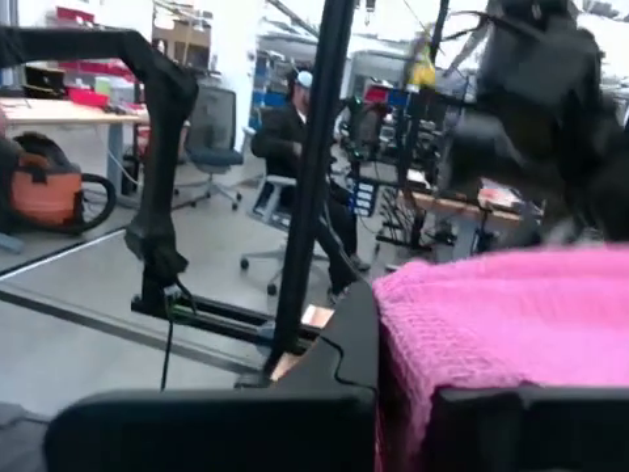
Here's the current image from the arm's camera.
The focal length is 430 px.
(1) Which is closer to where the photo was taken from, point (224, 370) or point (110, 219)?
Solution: Point (224, 370).
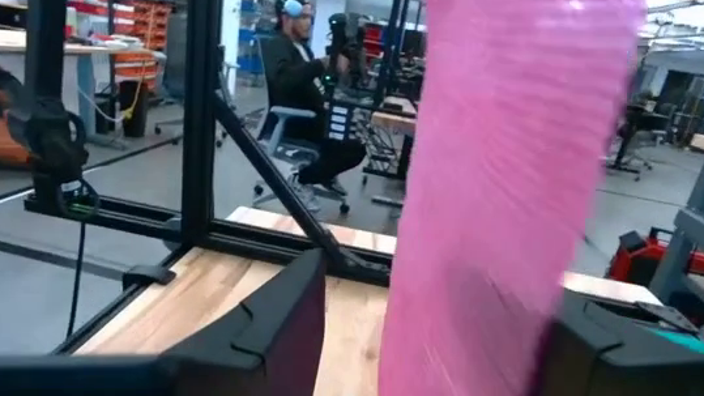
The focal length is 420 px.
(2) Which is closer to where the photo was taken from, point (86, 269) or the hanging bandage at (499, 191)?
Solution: The hanging bandage at (499, 191).
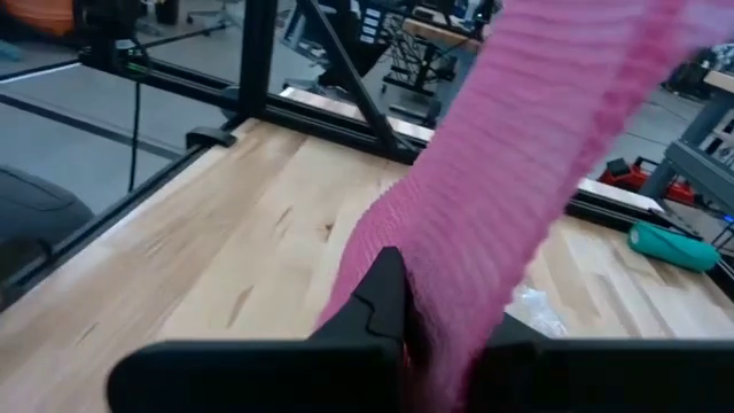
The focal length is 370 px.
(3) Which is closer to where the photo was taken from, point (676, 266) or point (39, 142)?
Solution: Point (676, 266).
